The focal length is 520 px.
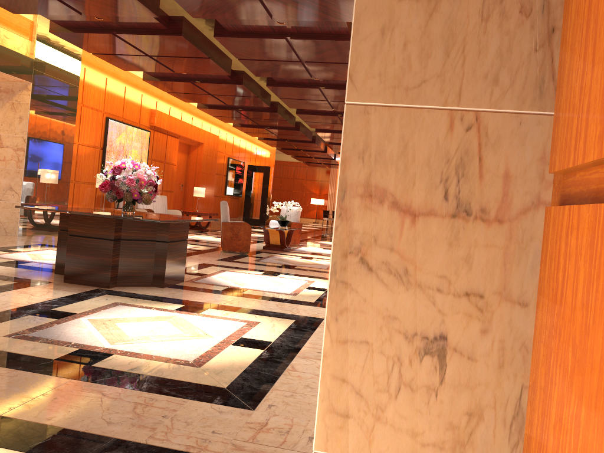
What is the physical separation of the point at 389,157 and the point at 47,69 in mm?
10283

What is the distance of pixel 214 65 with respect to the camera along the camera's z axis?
356 inches

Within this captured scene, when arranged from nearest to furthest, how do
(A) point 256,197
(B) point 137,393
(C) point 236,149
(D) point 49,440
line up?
(D) point 49,440 < (B) point 137,393 < (C) point 236,149 < (A) point 256,197

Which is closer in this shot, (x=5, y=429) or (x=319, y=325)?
(x=5, y=429)

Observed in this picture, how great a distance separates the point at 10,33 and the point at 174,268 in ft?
19.2

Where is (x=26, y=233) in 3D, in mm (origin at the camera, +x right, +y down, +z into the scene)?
(-4995, 513, 9487)

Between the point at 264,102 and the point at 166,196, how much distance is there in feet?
14.1

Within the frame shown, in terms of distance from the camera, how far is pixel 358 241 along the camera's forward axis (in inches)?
34.8

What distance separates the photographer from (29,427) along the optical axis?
2145mm

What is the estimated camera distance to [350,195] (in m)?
0.89

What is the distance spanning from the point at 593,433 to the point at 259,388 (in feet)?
8.19

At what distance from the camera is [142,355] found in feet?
10.6

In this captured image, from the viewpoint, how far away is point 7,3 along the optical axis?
680 cm

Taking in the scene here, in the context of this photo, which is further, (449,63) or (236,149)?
(236,149)

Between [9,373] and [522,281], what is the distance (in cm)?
277

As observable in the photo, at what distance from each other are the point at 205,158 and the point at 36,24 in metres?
8.27

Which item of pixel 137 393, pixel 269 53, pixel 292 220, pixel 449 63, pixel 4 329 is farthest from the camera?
pixel 292 220

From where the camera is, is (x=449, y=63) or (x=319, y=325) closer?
(x=449, y=63)

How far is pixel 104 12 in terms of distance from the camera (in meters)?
6.82

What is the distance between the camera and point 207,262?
8.07 m

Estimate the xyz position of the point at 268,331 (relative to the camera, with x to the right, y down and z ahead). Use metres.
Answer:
(-0.26, 0.99, 4.13)

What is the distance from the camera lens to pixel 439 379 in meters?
0.85

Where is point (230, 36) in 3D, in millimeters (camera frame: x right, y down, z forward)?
(-1011, -2381, 7375)
